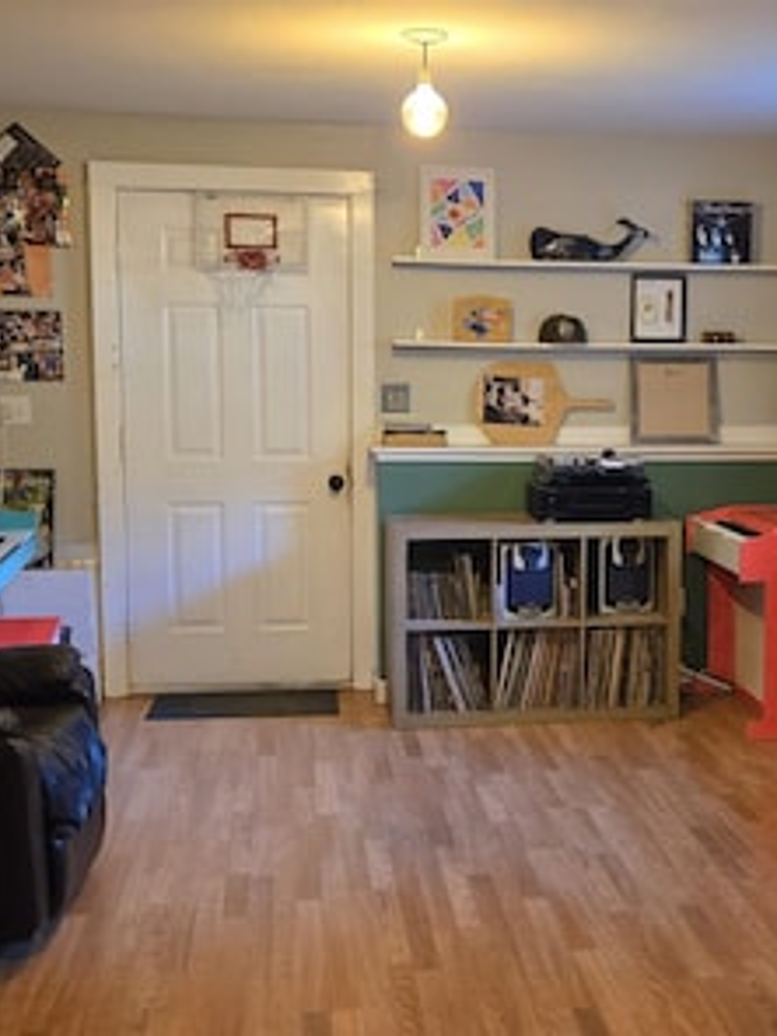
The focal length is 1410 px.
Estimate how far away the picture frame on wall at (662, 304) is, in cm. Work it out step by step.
Edges: (659, 274), (659, 343)
Real size ≈ 26.7 cm
Size in pixels = 343 - 274 = 69 px
Distance from the camera = focal length * real size / size in pixels = 1410 * 26.7 / 69 = 545.6 cm
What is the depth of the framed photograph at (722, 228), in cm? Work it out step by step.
Edges: (689, 230), (756, 230)
Real size ≈ 25.8 cm
Size in pixels = 756 - 689 = 67 px
Distance from the camera = focal length * real size / size in pixels = 1410 * 25.8 / 67 = 543.0 cm
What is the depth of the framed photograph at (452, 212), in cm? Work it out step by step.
Edges: (456, 167), (456, 259)
Real size ≈ 34.4 cm
Size in pixels = 259 - 167 = 92 px
Distance from the camera = focal length * real size / size in pixels = 1410 * 34.4 / 92 = 527.2 cm
